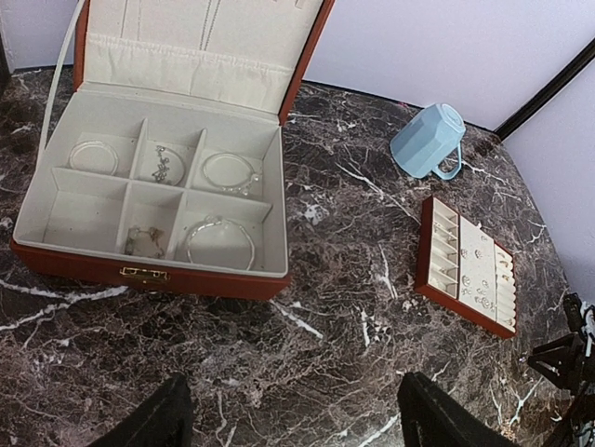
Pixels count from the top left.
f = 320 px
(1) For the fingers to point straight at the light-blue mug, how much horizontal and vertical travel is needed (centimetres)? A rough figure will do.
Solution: Right: 20 centimetres, then up: 4 centimetres.
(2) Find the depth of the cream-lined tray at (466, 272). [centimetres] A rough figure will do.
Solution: 40 centimetres.
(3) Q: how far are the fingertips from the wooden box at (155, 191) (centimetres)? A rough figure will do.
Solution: 24 centimetres.
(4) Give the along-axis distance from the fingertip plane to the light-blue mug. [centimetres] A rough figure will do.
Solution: 37 centimetres.
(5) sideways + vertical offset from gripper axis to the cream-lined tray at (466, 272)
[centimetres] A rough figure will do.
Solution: Right: 24 centimetres, then down: 13 centimetres.
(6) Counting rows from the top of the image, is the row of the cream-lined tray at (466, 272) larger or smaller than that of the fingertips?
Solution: Smaller.
